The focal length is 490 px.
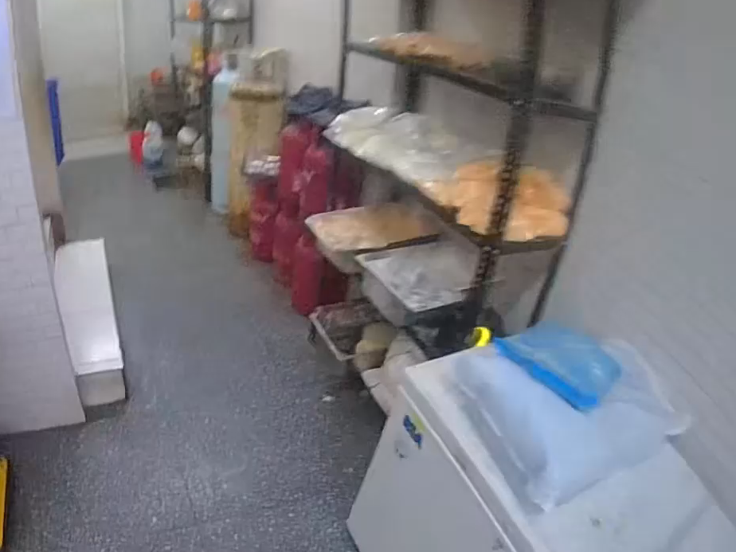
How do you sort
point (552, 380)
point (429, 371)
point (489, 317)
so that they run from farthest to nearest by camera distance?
point (489, 317) → point (429, 371) → point (552, 380)

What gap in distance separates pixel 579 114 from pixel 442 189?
1.725 ft

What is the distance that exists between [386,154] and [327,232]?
1.332 ft

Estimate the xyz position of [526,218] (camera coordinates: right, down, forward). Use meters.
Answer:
(0.502, -0.175, 1.462)

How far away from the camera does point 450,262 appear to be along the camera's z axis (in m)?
1.925

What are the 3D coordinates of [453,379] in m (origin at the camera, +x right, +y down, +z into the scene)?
(0.213, 0.238, 1.147)

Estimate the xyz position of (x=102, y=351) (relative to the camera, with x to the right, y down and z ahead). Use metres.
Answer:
(-1.178, 0.344, 1.954)

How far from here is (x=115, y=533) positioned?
1.377 meters

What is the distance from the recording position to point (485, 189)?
1.574m

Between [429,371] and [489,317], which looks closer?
[429,371]

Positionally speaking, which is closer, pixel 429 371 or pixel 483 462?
pixel 483 462

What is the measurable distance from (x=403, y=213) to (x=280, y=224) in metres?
0.745

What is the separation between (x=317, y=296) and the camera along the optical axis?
8.309 ft

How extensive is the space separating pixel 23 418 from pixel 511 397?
5.300 feet

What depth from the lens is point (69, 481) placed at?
1.481m

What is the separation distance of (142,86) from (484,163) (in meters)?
4.165

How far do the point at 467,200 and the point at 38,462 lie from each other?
182.1cm

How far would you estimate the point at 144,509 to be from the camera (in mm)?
1504

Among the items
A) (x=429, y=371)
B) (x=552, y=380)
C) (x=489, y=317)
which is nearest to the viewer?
(x=552, y=380)

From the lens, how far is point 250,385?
7.271 ft

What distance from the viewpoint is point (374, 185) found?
2.357 m

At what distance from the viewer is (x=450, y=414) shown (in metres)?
1.121
